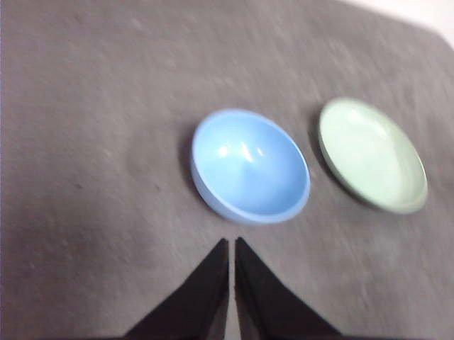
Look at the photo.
Depth reading at the blue bowl at pixel column 250, row 166?
about 39.0 cm

how much do we shift the wrist sideways to center the fingers on the blue bowl at pixel column 250, row 166
right: 2.0 cm

